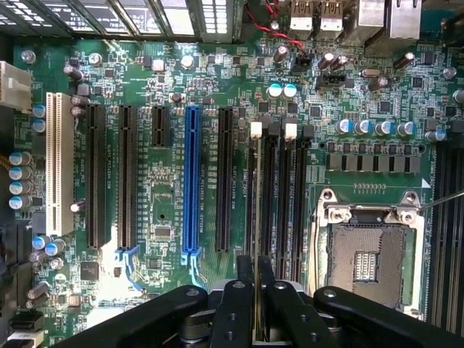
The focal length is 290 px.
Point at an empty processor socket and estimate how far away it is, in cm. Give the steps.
Location: (370, 254)
Edge pixels: (310, 245), (414, 252)
Apparent span = sqrt((414 - 310)^2 + (252 - 245)^2) = 104 px
Real span ≈ 7.1 cm
Distance from the camera = focal length * real span / apparent span = 290 * 7.1 / 104 = 19.8 cm
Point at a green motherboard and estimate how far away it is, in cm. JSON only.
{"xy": [167, 181], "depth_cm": 18.5}
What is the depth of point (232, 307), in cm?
9.0
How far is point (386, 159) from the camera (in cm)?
18.0
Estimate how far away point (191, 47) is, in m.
0.181
